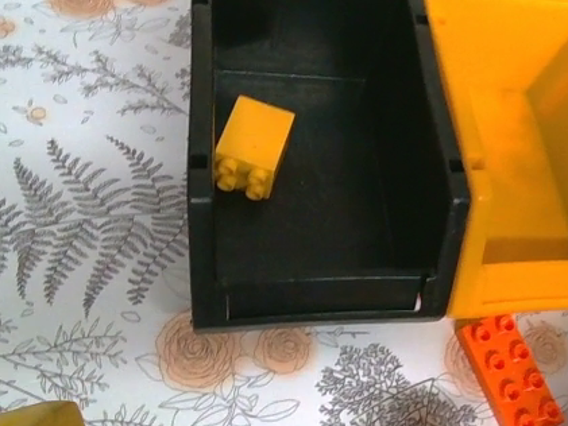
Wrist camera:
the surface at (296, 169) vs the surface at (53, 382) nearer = The surface at (53, 382).
